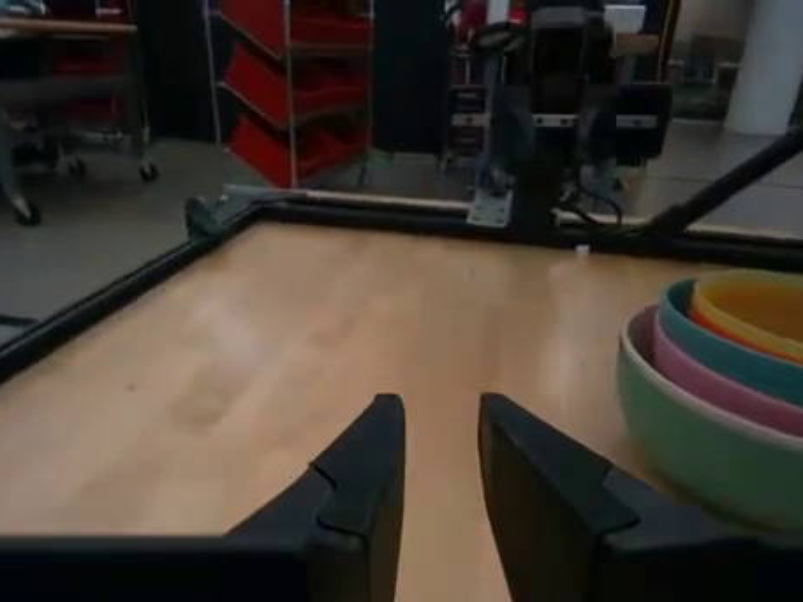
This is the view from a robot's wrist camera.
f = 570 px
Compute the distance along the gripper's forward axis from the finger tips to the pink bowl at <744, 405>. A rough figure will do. Approx. 6 inches.
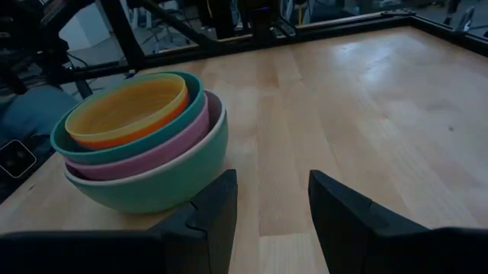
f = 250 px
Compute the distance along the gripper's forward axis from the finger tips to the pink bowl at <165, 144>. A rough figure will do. Approx. 4 inches.
